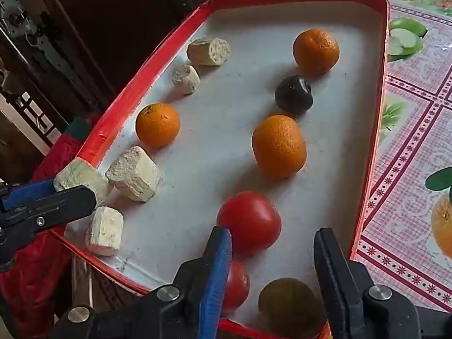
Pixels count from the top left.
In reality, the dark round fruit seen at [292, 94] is 1.0 inches wide.
